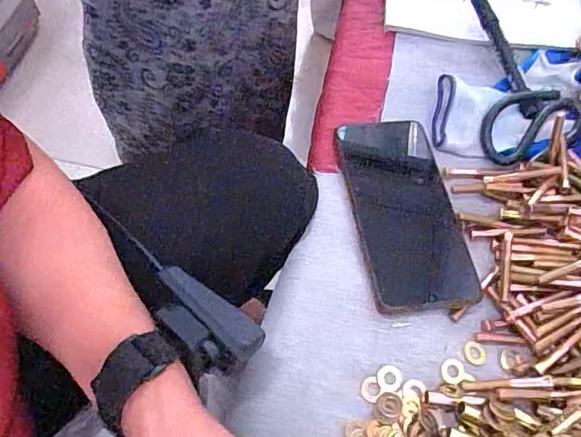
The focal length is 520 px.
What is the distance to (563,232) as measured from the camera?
1.269 ft

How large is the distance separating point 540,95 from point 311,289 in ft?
0.88

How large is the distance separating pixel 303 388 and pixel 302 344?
0.097ft

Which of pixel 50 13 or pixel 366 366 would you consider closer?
pixel 366 366

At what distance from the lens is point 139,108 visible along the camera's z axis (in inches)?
22.36

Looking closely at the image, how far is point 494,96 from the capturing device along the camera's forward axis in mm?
455

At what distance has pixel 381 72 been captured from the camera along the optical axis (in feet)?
1.55

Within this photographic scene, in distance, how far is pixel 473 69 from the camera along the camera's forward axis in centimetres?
49.0

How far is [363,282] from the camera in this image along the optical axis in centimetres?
37.2

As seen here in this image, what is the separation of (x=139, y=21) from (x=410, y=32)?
10.10 inches

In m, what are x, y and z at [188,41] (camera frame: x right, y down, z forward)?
(-0.100, -0.175, 0.509)

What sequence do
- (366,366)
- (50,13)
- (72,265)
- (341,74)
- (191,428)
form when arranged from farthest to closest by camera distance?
1. (50,13)
2. (341,74)
3. (366,366)
4. (72,265)
5. (191,428)

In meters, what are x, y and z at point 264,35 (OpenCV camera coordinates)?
(-0.028, -0.195, 0.549)

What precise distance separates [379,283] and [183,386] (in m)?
0.16

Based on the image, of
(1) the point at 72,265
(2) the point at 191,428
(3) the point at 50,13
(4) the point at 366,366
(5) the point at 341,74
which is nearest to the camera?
(2) the point at 191,428

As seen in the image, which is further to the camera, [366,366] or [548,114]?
[548,114]

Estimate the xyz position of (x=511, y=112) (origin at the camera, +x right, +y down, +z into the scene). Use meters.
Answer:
(0.192, -0.092, 0.449)

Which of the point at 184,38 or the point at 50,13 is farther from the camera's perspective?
the point at 50,13

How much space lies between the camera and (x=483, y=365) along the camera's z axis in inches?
13.96

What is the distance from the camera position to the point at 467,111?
0.45 m

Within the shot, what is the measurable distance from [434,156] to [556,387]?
194mm

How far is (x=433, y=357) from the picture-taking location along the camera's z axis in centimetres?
35.2

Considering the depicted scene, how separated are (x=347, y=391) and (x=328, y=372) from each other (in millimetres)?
17
